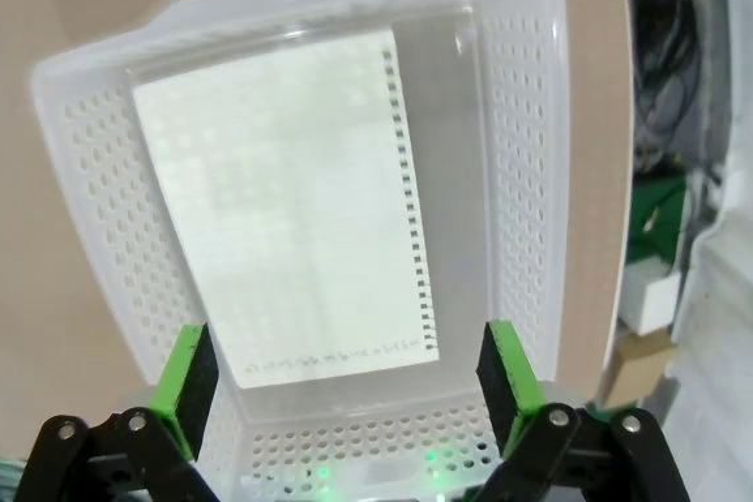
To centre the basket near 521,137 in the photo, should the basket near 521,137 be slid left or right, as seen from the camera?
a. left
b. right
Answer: a
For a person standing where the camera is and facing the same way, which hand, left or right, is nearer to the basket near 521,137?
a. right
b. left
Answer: a
